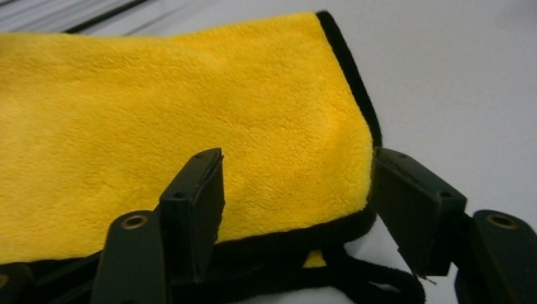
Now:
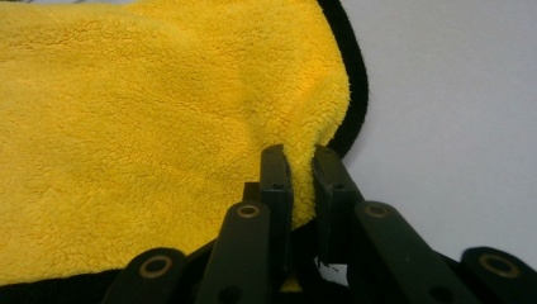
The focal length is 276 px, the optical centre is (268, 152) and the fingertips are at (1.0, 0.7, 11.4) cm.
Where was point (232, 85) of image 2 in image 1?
[258, 102]
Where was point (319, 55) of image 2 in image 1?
[332, 85]
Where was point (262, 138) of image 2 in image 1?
[287, 146]
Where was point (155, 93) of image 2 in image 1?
[194, 108]
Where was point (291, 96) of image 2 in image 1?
[313, 117]
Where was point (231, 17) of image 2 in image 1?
[256, 48]
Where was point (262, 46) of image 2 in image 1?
[287, 78]
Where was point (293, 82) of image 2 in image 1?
[314, 106]
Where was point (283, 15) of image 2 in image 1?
[301, 53]
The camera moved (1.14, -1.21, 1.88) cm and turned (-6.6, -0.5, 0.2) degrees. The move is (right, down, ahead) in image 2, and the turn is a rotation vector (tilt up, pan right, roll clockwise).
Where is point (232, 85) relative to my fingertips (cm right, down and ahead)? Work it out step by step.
Same point in image 1: (258, 102)
Lens distortion: small
Corrected for the turn = (258, 102) rotated by (6.6, 0.5, -0.2) degrees = (260, 68)
Parallax in x = 260 − 232 = 28 px
Pixels from centre = 260 − 268 = -8 px
Depth = (focal length × move right − pixels from centre × move ahead) / parallax = (276 × 1.14 − (-8) × 1.88) / 28 = (314.64 − (-15.04)) / 28 = 329.68 / 28 = 11.8 cm
Right of the camera = (x − centre x) × depth / focal length = (232 − 268) × 11.8 / 276 = -1.5 cm
Down from the camera = (y − centre y) × depth / focal length = (85 − 152) × 11.8 / 276 = -2.9 cm
Offset = (right, down, depth) − fingertips = (-1.5, -2.9, 11.8) − (1.0, 0.7, 11.4) = (-2.5, -3.6, 0.4) cm
Between the fingers? no
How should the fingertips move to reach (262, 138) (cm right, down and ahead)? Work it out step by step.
Same point in image 1: (287, 146)
Lens distortion: small
Corrected for the turn = (287, 146) rotated by (6.6, 0.5, -0.2) degrees = (290, 114)
Parallax in x = 290 − 262 = 28 px
Pixels from centre = 290 − 268 = 22 px
Depth = (focal length × move right − pixels from centre × move ahead) / parallax = (276 × 1.14 − 22 × 1.88) / 28 = (314.64 − 41.36) / 28 = 273.28 / 28 = 9.8 cm
Right of the camera = (x − centre x) × depth / focal length = (262 − 268) × 9.8 / 276 = -0.2 cm
Down from the camera = (y − centre y) × depth / focal length = (138 − 152) × 9.8 / 276 = -0.5 cm
Offset = (right, down, depth) − fingertips = (-0.2, -0.5, 9.8) − (1.0, 0.7, 11.4) = (-1.2, -1.2, -1.6) cm
Between the fingers? maybe
